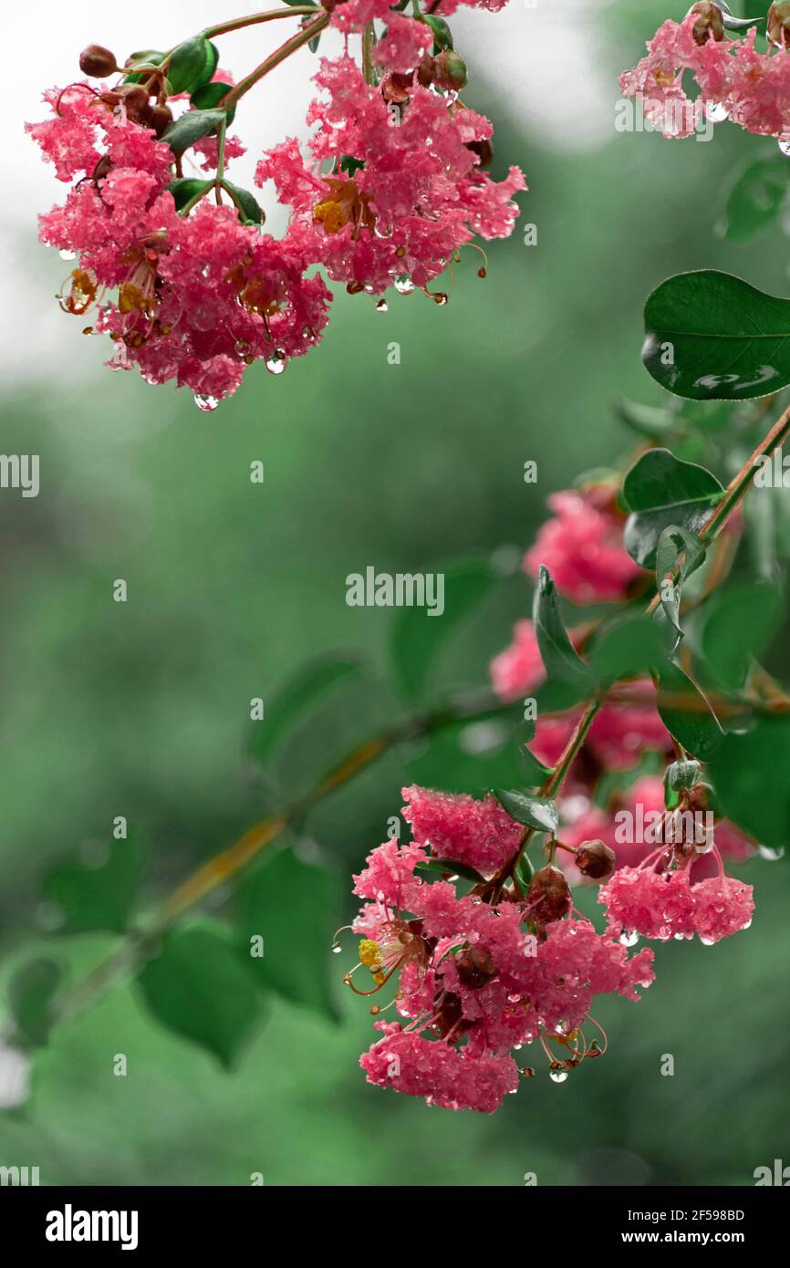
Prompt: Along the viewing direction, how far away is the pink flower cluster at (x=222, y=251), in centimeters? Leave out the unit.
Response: 48.3

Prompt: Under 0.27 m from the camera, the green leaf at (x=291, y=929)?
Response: no

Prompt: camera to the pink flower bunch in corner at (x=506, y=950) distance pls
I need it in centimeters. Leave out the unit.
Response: 45.8

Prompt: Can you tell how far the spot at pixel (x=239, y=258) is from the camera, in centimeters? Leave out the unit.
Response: 48.5

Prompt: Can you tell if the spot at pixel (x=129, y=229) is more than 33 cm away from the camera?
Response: yes

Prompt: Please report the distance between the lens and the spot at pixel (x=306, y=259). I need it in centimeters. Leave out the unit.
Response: 49.4

